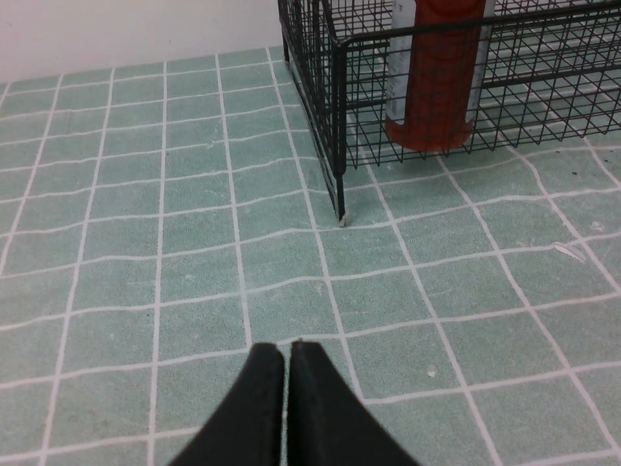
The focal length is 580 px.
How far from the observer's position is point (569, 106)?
0.45m

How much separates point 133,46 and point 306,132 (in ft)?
0.69

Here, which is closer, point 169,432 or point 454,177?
point 169,432

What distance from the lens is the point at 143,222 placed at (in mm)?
372

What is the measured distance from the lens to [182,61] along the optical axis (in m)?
0.55

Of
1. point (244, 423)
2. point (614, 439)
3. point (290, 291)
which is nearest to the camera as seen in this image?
point (244, 423)

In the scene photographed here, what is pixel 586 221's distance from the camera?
0.35m

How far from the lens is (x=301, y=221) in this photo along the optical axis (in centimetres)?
36.6

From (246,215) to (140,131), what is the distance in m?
0.14

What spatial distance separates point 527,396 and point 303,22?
0.28 m

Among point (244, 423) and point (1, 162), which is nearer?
point (244, 423)

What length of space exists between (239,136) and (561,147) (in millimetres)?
228

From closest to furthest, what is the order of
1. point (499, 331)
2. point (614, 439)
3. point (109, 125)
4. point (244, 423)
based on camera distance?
1. point (244, 423)
2. point (614, 439)
3. point (499, 331)
4. point (109, 125)

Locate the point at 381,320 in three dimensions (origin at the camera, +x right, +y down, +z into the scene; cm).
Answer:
(3.7, 4.5, 30.5)

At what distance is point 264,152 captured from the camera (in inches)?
16.79

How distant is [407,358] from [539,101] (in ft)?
0.85

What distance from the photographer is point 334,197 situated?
365 millimetres

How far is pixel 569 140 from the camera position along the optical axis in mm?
416

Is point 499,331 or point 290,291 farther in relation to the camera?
point 290,291

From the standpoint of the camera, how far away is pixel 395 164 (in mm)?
408

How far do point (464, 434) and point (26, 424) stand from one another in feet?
0.65

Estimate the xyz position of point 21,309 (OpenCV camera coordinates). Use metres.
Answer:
(-0.162, 0.043, 0.319)

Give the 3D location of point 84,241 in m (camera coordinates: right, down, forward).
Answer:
(-0.142, 0.005, 0.361)
